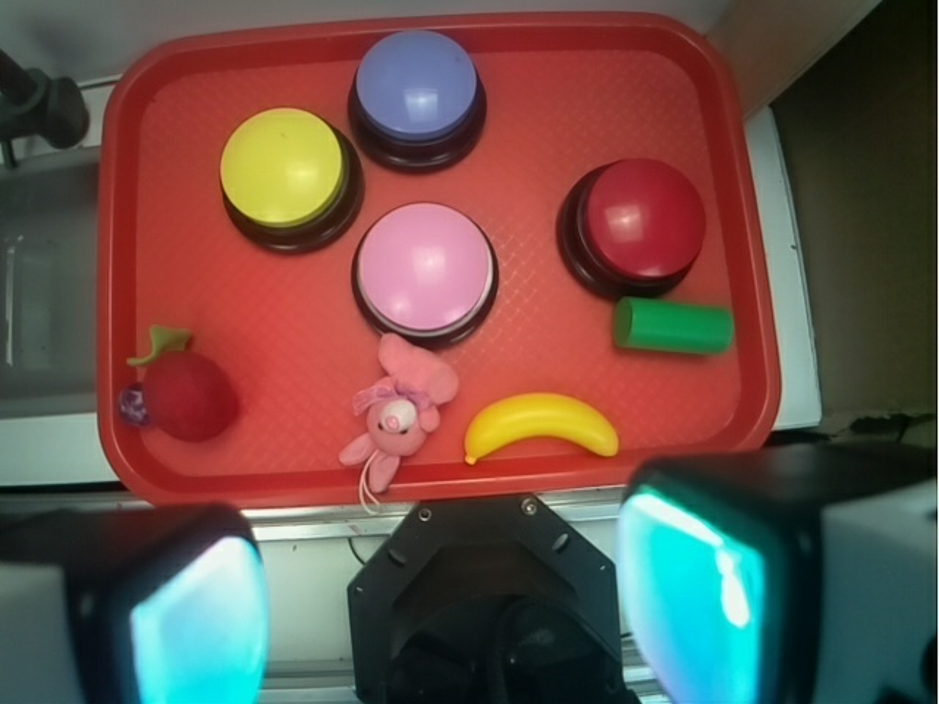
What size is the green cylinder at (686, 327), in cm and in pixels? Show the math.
Actual size ≈ 7.6 cm
Opposite edges: (613, 321), (733, 332)
Size in the image = √((733 - 613)² + (332 - 321)²) = 121 px
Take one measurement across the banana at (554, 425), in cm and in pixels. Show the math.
Actual size ≈ 8.6 cm
Opposite edges: (467, 431), (608, 422)
Size in the image = √((608 - 467)² + (431 - 422)²) = 141 px
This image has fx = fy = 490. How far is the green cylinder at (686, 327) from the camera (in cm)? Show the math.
Distance = focal length × actual size / size in the image = 490 × 7.6 / 121 = 30.8 cm
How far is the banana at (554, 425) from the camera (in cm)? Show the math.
Distance = focal length × actual size / size in the image = 490 × 8.6 / 141 = 29.9 cm
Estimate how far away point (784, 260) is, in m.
0.331
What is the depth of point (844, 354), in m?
0.303
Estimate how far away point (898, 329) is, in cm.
26.2
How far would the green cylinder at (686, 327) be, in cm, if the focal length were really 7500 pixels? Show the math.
Distance = focal length × actual size / size in the image = 7500 × 7.6 / 121 = 471.1 cm
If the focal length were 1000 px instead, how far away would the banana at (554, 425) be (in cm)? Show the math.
Distance = focal length × actual size / size in the image = 1000 × 8.6 / 141 = 61.0 cm
